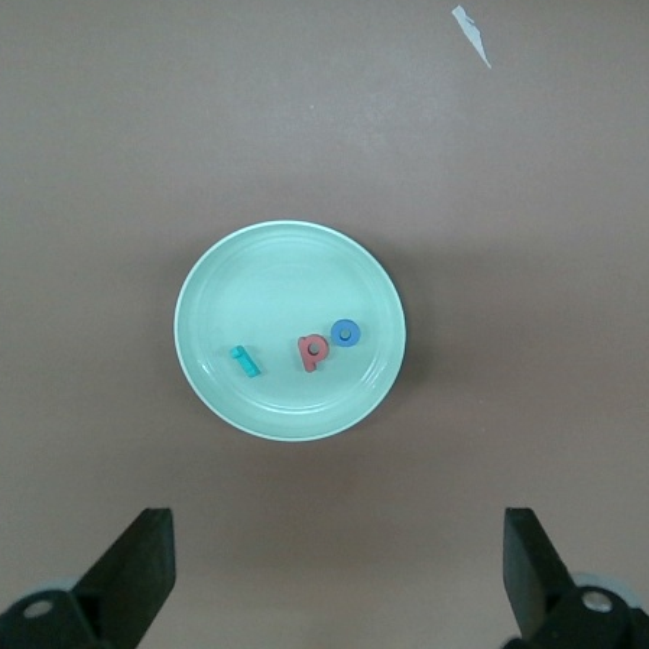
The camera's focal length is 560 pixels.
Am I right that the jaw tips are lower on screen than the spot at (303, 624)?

No.

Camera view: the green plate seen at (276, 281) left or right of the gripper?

Left.

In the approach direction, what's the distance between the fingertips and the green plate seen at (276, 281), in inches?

13.2 in.

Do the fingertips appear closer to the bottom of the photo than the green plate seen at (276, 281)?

Yes.

